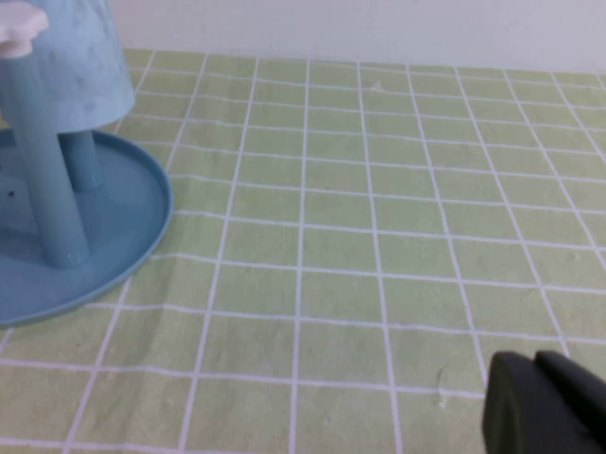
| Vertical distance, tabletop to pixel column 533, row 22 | 4.9 centimetres |
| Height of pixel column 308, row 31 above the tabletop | 2.4 centimetres |
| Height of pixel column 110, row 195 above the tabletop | 0.0 centimetres |
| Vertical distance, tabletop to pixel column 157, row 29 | 1.6 centimetres |
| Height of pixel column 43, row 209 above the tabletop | 4.2 centimetres |
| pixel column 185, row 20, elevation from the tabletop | 2.7 centimetres |
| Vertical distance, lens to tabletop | 24.1 centimetres |
